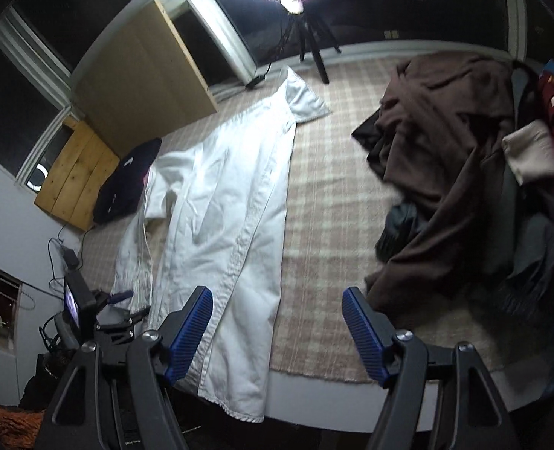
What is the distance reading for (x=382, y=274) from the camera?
21.6 cm

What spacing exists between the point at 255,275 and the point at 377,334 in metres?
0.244

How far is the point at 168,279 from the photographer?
35.7 centimetres

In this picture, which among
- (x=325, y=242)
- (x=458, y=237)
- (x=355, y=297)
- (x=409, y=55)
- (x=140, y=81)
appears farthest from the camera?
(x=140, y=81)

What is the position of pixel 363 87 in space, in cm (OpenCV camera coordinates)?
(18.6, -29.5, 41.1)

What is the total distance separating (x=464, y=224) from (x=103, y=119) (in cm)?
107.3

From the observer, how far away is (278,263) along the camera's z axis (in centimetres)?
30.5

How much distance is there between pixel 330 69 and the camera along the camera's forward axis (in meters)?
0.497

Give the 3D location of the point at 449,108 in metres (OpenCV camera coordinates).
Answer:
(0.194, -0.132, 0.184)

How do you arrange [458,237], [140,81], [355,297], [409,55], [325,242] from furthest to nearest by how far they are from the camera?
[140,81], [409,55], [325,242], [458,237], [355,297]

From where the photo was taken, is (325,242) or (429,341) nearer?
(429,341)

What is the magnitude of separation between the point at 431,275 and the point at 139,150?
81.2 cm

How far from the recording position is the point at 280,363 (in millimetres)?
243

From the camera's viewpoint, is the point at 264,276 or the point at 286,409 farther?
the point at 264,276

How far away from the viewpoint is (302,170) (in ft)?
1.207

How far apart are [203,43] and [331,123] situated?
0.508m

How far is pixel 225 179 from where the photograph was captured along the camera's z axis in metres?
0.404

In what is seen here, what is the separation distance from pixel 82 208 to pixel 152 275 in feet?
2.018

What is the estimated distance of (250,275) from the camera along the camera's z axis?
1.012ft

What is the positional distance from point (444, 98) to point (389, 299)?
0.809 feet

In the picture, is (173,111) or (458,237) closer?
(458,237)

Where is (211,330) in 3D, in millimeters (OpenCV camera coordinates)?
(-88, 141, 280)

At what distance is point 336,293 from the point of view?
0.258 metres
